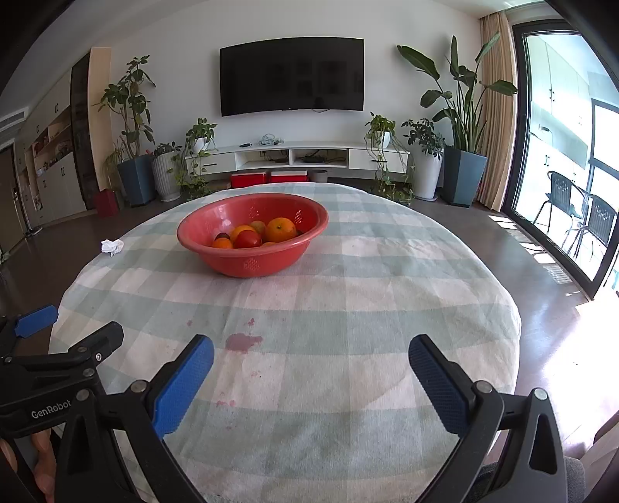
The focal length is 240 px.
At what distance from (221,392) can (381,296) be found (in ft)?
0.607

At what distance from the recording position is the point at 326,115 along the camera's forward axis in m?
1.870

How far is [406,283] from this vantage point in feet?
0.869

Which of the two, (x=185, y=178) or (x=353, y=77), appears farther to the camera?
(x=185, y=178)

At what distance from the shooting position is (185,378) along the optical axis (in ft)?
0.249

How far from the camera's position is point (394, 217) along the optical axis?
1.414 feet

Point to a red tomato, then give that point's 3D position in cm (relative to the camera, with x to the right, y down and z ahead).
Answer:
[248, 239], at (-7.5, -3.5, 27.7)

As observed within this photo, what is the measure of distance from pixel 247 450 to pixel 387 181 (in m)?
2.010

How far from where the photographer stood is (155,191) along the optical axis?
6.966 ft

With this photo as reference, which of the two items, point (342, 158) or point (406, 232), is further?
point (342, 158)

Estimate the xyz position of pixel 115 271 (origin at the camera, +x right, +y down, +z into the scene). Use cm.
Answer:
(-31.2, 0.3, 28.5)

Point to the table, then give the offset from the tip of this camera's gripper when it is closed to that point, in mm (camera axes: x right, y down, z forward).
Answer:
(309, 322), offset (-2, 15, 95)

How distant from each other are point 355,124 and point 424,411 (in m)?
2.315

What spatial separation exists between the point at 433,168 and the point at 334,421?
83.83 inches

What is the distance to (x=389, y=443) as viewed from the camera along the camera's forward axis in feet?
0.407

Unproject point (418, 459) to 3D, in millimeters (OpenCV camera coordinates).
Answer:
(73, 129, 110)

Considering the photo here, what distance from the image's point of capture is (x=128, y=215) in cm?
188.2

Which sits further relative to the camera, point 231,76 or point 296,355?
point 231,76

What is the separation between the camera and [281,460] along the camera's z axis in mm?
116
